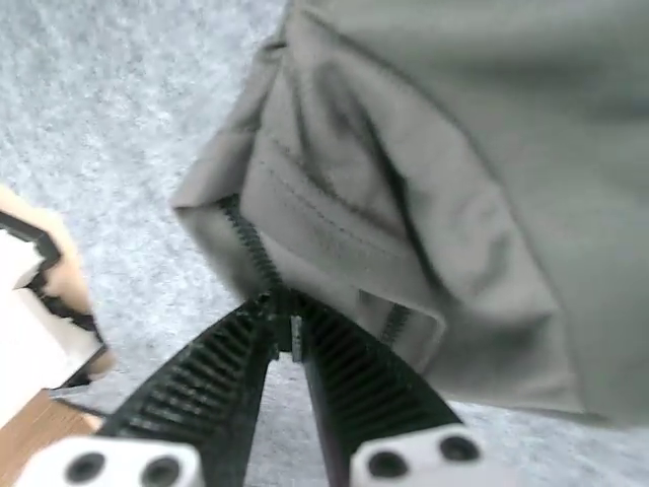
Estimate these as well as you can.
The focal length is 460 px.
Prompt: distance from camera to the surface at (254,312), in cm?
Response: 12.0 centimetres

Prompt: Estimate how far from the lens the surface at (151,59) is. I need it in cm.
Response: 13.1 centimetres

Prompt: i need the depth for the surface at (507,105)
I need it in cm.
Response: 9.7 centimetres

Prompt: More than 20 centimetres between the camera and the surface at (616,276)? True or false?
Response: false

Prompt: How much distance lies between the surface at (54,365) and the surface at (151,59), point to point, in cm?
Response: 14.3 centimetres

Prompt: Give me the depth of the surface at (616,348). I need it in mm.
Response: 114 millimetres

